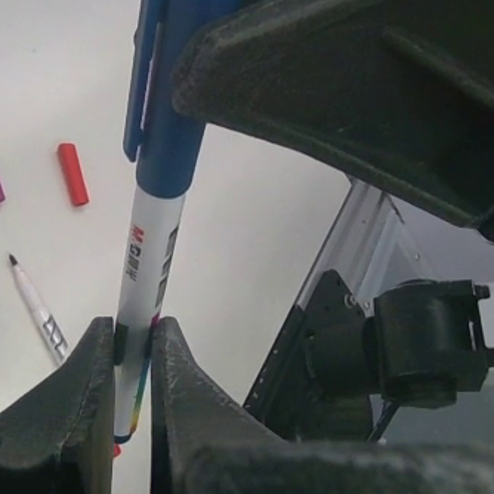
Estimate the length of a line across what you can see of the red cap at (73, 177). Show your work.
Real span ≈ 4.1 cm
Edge pixels: (65, 144), (80, 204)
Span in pixels = √((80 − 65)² + (204 − 144)²) = 62 px
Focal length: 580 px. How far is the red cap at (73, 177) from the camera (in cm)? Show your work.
Depth = focal length × real span / span in pixels = 580 × 4.1 / 62 = 38.4 cm
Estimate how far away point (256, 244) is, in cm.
51.4
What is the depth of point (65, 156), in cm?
38.0
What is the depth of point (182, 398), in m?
0.092
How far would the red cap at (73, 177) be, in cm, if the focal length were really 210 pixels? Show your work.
Depth = focal length × real span / span in pixels = 210 × 4.1 / 62 = 13.9 cm
